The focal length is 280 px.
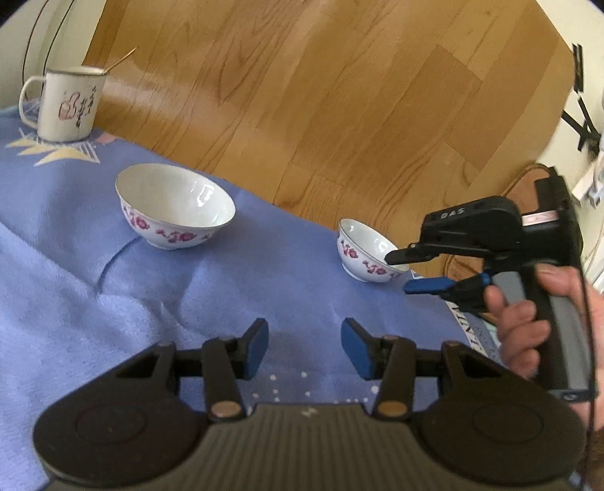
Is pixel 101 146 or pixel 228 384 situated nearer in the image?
pixel 228 384

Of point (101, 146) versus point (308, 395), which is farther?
point (101, 146)

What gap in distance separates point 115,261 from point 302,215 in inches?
9.92

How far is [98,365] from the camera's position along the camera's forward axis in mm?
94

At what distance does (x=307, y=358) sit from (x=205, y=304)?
0.232ft

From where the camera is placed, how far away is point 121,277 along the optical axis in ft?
0.452

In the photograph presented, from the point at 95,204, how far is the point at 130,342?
12.5 centimetres

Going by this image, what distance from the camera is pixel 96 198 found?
0.172 meters

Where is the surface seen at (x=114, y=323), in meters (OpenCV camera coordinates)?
(-0.098, 0.033, 0.114)

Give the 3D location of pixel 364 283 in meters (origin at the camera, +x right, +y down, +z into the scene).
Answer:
(0.056, 0.025, 0.282)

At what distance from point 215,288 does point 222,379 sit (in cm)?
11.0

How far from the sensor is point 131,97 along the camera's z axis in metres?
0.287

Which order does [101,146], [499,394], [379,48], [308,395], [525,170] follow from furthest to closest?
1. [525,170]
2. [379,48]
3. [101,146]
4. [308,395]
5. [499,394]

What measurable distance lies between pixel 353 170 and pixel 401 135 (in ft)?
0.285

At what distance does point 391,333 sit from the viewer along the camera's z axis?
234mm

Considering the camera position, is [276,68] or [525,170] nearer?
[276,68]

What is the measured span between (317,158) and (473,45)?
293mm

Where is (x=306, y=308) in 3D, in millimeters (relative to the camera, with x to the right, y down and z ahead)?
(-2, 37, 206)

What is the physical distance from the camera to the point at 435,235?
22.0cm

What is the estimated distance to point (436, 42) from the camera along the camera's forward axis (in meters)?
0.264

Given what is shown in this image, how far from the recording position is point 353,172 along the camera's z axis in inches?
14.93

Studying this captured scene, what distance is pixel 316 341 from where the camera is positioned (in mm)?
183

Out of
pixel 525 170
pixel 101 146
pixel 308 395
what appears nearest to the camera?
pixel 308 395
